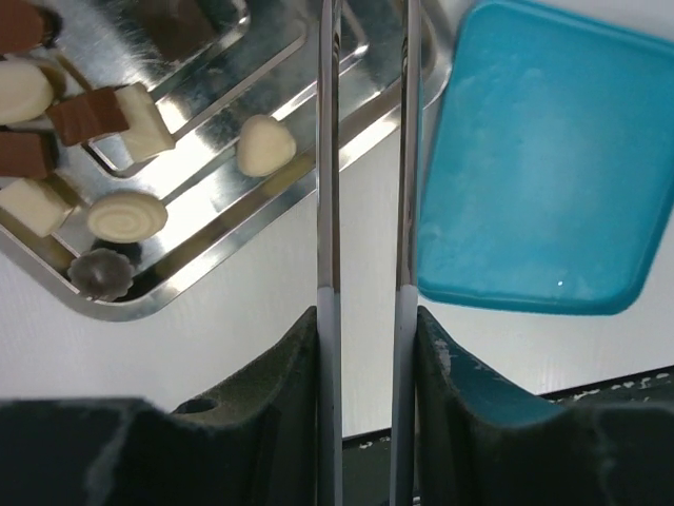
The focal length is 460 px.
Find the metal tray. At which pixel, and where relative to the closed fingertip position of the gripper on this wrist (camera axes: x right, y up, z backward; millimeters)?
(236, 211), offset (-67, 43, -114)

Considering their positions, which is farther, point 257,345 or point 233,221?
point 257,345

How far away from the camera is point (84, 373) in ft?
0.934

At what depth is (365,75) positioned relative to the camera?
0.827 ft

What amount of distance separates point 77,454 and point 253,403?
0.134 feet

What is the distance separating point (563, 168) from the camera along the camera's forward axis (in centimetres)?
28.7

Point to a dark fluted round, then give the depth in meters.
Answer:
(101, 272), 0.245 meters

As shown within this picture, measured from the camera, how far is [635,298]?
324 millimetres

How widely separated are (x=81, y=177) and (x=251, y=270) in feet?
0.331

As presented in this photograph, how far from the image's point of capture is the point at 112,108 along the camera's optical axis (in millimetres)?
216

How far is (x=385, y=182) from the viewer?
27.4 centimetres

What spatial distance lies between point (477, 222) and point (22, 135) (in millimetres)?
249

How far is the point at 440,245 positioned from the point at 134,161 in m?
0.182

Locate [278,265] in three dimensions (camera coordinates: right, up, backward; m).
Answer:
(-0.035, -0.007, -0.281)

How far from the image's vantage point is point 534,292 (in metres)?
0.315

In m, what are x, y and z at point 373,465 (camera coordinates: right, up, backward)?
(0.028, -0.159, -0.338)

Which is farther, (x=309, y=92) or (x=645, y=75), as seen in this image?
(x=645, y=75)

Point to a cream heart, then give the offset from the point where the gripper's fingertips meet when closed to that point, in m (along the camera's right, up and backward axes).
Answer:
(265, 143), offset (-0.047, 0.076, -0.094)

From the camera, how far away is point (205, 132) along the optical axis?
0.249 metres

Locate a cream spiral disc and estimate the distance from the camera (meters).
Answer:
[125, 216], 0.244 meters
